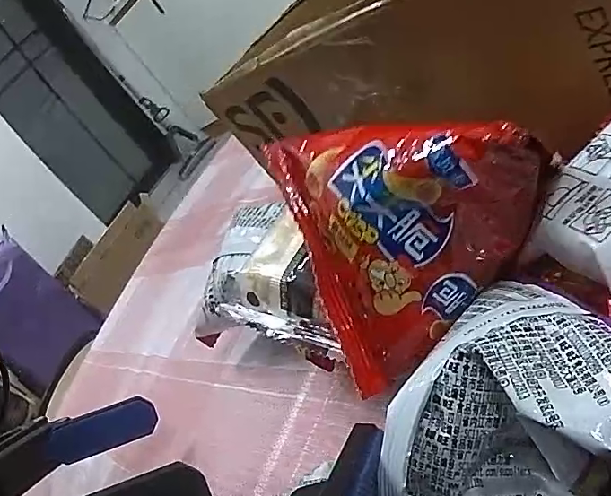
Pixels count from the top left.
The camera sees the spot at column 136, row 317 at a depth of 504 millimeters.
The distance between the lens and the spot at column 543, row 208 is 147 millimeters.
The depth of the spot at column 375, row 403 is 232 millimeters.
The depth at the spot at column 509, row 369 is 105 millimeters.
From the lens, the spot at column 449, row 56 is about 201 millimeters away.
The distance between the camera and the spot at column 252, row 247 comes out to 269 millimeters.
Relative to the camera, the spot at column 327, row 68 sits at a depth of 242 millimeters.
